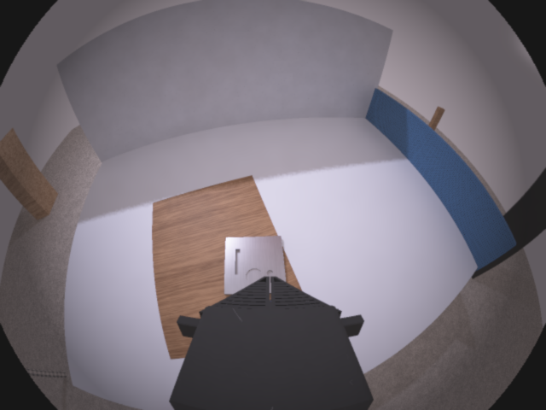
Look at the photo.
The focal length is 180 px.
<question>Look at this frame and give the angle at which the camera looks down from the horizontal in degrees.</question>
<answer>54</answer>
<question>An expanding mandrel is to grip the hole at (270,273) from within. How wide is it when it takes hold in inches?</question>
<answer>0.6</answer>
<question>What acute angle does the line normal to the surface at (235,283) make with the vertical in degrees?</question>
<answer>0</answer>
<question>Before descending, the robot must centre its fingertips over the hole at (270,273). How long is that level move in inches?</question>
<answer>3.1</answer>
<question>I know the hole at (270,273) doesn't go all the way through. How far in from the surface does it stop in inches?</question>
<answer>0.2</answer>
